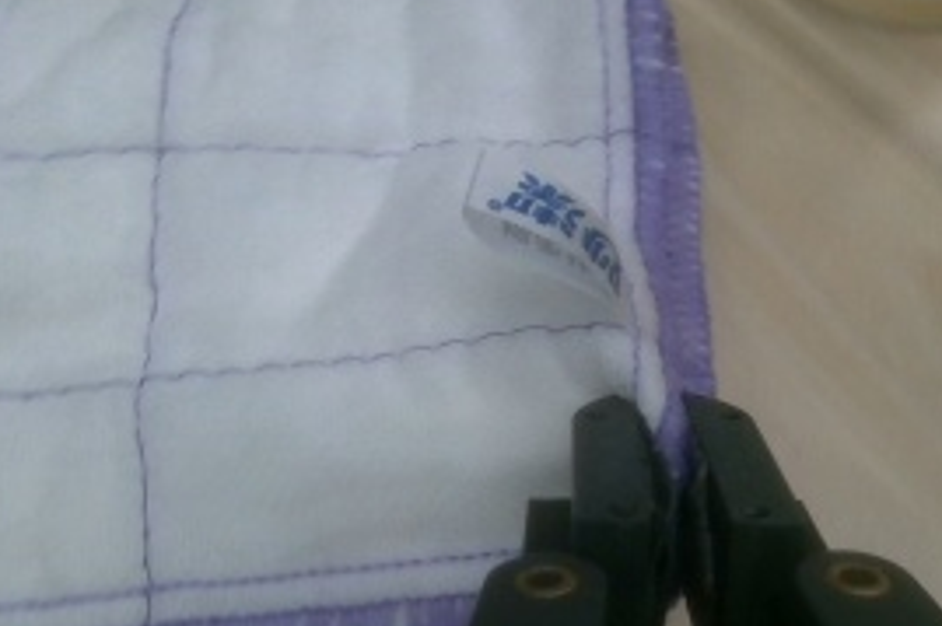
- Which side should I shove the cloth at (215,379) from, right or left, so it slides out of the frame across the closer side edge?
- right
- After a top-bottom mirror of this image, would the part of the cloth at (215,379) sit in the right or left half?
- left
